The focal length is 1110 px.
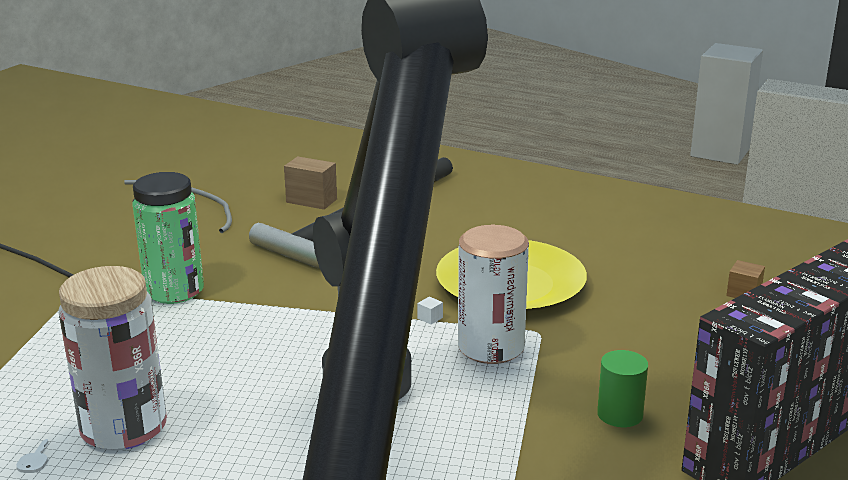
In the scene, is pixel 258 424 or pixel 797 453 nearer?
pixel 797 453

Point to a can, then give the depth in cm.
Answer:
(492, 293), 103.2 cm

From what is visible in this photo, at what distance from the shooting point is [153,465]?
933 millimetres

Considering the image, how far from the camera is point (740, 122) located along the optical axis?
3750 millimetres

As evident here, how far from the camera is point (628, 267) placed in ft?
4.114

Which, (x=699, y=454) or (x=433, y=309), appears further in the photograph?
(x=433, y=309)

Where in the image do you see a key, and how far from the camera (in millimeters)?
(33, 460), 935 millimeters

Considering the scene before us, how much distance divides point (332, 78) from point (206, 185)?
3.294 meters

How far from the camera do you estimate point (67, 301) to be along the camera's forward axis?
89.2cm

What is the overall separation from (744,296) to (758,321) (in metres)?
0.039

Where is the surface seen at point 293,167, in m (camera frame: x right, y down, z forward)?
(-0.164, -0.091, 1.392)

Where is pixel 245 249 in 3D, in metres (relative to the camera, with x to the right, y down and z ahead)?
(-0.210, 0.011, 1.300)

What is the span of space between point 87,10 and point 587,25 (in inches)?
84.92

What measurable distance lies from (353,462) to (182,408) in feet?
1.382

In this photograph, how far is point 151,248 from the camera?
1.147 meters

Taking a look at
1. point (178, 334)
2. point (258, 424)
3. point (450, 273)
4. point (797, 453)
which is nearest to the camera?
point (797, 453)

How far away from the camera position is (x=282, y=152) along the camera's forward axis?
1.575m

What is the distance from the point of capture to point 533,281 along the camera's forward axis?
1217 mm

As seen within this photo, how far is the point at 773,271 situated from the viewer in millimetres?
1243
